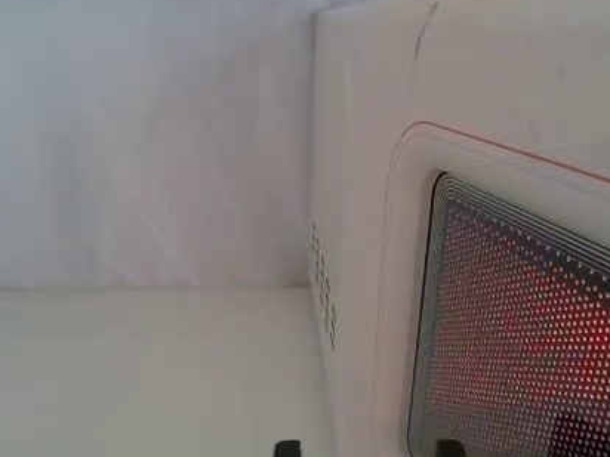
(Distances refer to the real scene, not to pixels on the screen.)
| d(pixel (39, 334), pixel (45, 355)) | 3 centimeters |
| point-to-point distance pixel (108, 395)–pixel (259, 40) | 31 centimeters |
| pixel (259, 40) vs pixel (401, 17) depth delta | 28 centimeters |
| distance from camera to pixel (108, 395) | 41 centimeters |
| lens-to-pixel (39, 334) distance | 48 centimeters |
